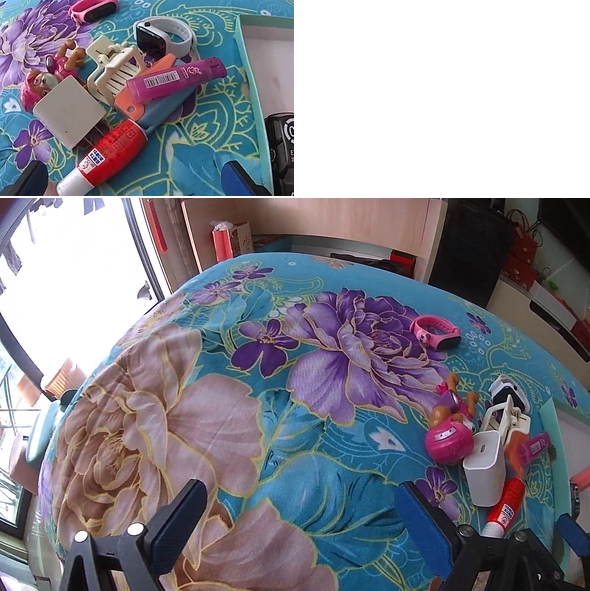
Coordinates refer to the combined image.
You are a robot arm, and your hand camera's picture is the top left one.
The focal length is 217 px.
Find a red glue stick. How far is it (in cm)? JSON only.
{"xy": [106, 155], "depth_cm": 14.2}
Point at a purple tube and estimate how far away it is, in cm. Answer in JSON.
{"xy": [176, 79], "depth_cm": 15.6}
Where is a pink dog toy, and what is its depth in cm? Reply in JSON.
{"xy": [49, 78], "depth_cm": 17.3}
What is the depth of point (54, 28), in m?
0.27
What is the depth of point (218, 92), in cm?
17.5
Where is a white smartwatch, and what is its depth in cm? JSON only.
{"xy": [163, 36], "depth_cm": 18.4}
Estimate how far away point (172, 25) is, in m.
0.22
